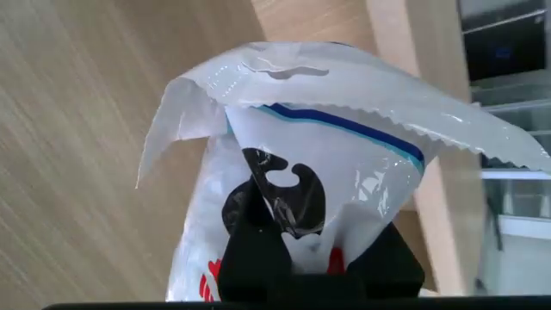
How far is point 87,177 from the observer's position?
10.76 inches

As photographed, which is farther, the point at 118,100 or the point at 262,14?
the point at 262,14

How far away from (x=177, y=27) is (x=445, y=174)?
32.6 centimetres

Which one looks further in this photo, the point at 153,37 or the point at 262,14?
the point at 262,14

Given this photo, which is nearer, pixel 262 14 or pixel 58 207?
pixel 58 207

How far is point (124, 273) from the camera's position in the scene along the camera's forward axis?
11.48 inches

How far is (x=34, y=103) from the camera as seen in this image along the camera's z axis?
247mm

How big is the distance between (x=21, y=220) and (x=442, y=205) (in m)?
0.37

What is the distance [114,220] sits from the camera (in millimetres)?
288

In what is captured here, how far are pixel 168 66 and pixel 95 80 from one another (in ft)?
0.25

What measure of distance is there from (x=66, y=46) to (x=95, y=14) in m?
0.04

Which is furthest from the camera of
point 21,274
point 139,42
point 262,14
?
point 262,14

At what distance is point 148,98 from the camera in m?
0.31

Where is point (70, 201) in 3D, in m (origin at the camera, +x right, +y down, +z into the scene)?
(-0.192, 0.044, 0.262)

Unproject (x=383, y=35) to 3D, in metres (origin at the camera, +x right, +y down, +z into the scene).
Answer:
(0.086, -0.094, 0.223)

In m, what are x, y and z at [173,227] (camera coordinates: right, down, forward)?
(-0.121, 0.087, 0.336)

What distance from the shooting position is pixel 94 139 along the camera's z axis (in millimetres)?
279

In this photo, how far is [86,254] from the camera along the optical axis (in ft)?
0.88

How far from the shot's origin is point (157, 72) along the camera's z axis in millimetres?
317

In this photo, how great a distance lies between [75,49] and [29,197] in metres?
0.14

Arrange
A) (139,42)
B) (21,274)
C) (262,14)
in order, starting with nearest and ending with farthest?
1. (21,274)
2. (139,42)
3. (262,14)

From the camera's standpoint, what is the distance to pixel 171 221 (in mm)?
334

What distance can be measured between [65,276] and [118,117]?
15.7cm
